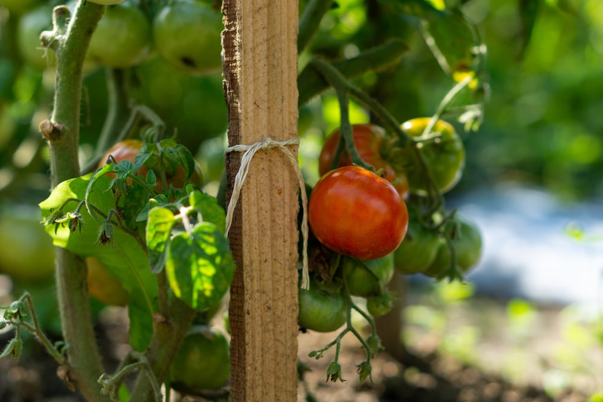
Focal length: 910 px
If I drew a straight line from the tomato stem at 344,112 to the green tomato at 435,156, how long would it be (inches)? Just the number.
4.4
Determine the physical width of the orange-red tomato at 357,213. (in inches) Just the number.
2.6
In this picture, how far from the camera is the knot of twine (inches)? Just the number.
22.2
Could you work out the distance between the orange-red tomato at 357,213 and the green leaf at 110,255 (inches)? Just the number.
7.1
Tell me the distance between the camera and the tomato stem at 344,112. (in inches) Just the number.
25.7
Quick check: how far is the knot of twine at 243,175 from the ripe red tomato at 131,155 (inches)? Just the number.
4.4
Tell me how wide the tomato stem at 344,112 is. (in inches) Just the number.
0.3
